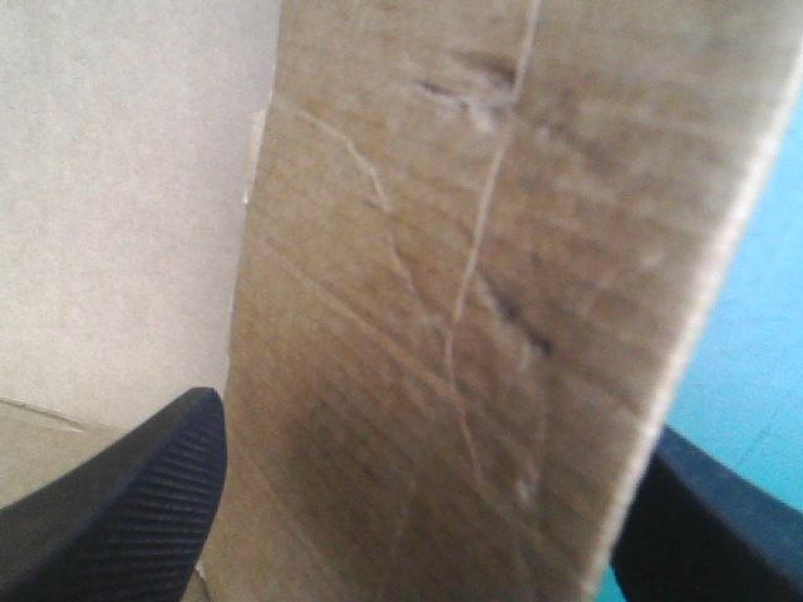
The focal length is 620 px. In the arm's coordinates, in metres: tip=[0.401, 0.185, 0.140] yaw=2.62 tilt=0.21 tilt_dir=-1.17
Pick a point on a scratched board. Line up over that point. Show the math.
Scratched board: pixel (477, 289)
Where the gripper would land: (406, 434)
Error right in the picture ≈ 0.013 m
Error up in the picture ≈ 0.037 m
Picture right, in the arm's axes = (cos(yaw), sin(yaw)) = (cos(2.62), sin(2.62)) = (-0.867, 0.498)
Picture up, in the arm's axes = (-sin(yaw), cos(yaw)) = (-0.498, -0.867)
Move = error right × picture right + error up × picture up = 0.013 × (-0.867, 0.498) + 0.037 × (-0.498, -0.867) = (-0.030, -0.026) m
New position = tip + move = (0.401, 0.185) + (-0.030, -0.026) = (0.371, 0.159) m
Length of the move = √((-0.030)² + (-0.026)²) = 0.040 m
Lined up already (within 0.02 m)? 0.040 ≥ 0.02, so no
